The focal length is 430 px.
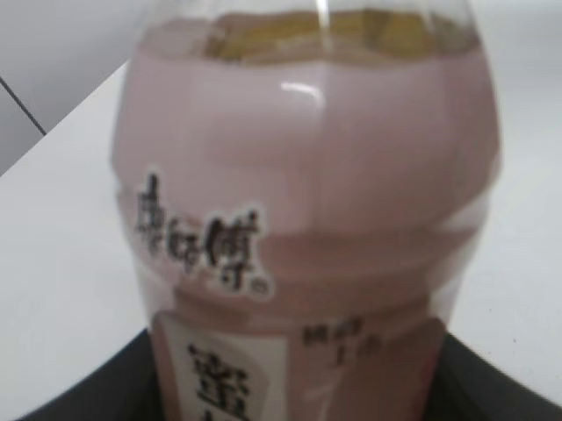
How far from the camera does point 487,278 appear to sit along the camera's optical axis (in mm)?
220

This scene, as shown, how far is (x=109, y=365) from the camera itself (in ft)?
0.270

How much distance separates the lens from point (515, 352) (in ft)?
0.628

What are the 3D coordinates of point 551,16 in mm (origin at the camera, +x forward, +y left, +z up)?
(369, -230, 153)

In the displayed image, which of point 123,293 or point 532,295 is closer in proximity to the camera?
point 532,295

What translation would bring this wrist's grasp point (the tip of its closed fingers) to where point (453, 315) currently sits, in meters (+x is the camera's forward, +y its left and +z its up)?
(0.090, -0.080, -0.022)

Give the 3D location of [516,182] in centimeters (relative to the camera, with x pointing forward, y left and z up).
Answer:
(25.8, -13.9, 0.8)

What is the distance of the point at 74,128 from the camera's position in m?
0.439

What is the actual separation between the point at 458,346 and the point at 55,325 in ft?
0.802

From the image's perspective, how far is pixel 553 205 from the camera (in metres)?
0.240

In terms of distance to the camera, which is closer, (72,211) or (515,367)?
(515,367)

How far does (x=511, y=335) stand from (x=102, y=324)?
214 millimetres

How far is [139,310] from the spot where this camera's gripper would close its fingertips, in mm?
163

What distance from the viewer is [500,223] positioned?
9.49 inches

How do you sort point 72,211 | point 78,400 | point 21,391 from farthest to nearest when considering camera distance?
point 72,211
point 21,391
point 78,400

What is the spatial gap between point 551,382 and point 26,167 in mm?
425

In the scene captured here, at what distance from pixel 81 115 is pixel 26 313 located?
250 millimetres

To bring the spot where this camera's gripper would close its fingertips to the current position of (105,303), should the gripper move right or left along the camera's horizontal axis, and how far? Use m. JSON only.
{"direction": "left", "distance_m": 0.108}

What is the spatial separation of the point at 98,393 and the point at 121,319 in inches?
7.59

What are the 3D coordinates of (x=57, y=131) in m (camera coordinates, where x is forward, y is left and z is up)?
(0.444, 0.228, 0.066)

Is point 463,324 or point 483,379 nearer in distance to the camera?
point 483,379

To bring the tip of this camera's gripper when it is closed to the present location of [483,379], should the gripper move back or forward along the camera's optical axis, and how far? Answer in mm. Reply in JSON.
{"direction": "back", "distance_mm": 42}

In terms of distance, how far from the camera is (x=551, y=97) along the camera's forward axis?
30.1 cm

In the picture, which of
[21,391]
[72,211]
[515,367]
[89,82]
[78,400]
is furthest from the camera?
[89,82]

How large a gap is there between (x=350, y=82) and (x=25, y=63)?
1.295 ft

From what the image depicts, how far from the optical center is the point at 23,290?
0.286 meters

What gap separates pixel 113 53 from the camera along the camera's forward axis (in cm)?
59.9
